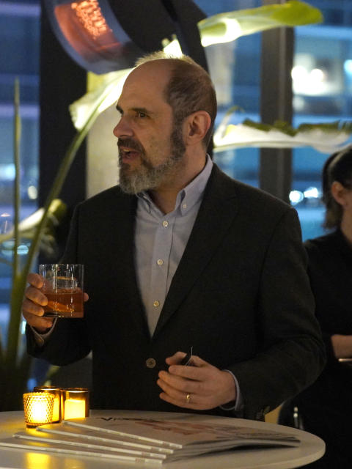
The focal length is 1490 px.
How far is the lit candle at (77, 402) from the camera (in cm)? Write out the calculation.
Endpoints: (75, 388), (75, 420)
Real span ≈ 5.5 cm
Apparent span = 420 - 388 = 32 px
Distance = focal length · real span / apparent span = 1490 · 5.5 / 32 = 256.1 cm
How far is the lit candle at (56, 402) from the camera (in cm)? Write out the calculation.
Endpoints: (38, 386), (60, 422)
Real span ≈ 7.1 cm
Apparent span = √((60 - 38)² + (422 - 386)²) = 42 px
Distance = focal length · real span / apparent span = 1490 · 7.1 / 42 = 251.9 cm
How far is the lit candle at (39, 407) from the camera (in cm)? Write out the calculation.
Endpoints: (35, 391), (35, 427)
Real span ≈ 6.0 cm
Apparent span = 427 - 391 = 36 px
Distance = focal length · real span / apparent span = 1490 · 6.0 / 36 = 248.3 cm
